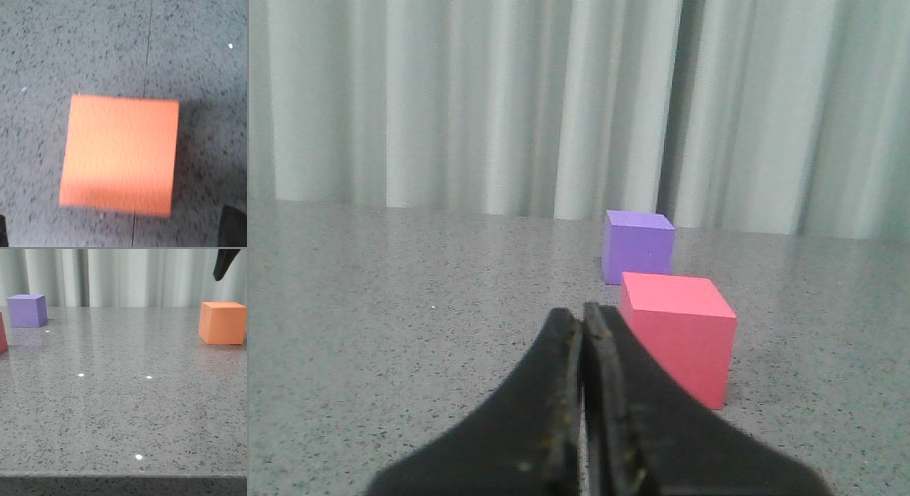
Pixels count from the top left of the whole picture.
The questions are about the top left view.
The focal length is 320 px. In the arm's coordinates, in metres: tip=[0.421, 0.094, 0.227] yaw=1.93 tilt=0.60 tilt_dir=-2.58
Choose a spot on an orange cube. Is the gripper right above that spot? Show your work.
Orange cube: at (121, 154)
Spot straight below the gripper: (136, 227)
Gap right in the picture ≈ -0.002 m
Gap up in the picture ≈ 0.039 m
Picture right, in the arm's axes = (cos(yaw), sin(yaw)) = (cos(1.93), sin(1.93)) = (-0.352, 0.936)
Picture up, in the arm's axes = (-sin(yaw), cos(yaw)) = (-0.936, -0.352)
Move = gap right · picture right + gap up · picture up = -0.002 · (-0.352, 0.936) + 0.039 · (-0.936, -0.352) = (-0.036, -0.016) m
Goal = tip + move = (0.421, 0.094) + (-0.036, -0.016) = (0.385, 0.078) m
Distance to move = √((-0.036)² + (-0.016)²) = 0.039 m
Lined up (within 0.02 m)? 0.039 ≥ 0.02, so no
